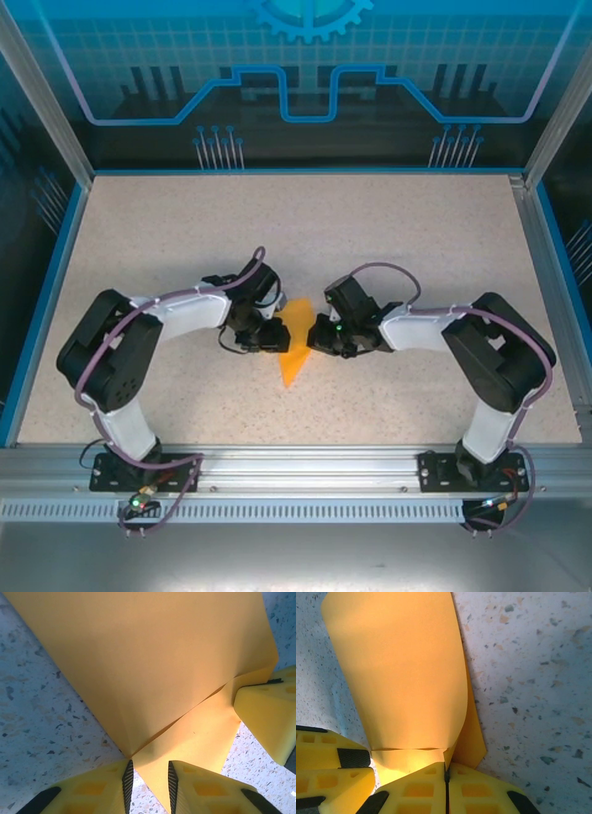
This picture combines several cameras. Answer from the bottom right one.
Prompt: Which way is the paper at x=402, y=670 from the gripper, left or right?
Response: left

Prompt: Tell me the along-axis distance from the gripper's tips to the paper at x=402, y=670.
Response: about 24 mm

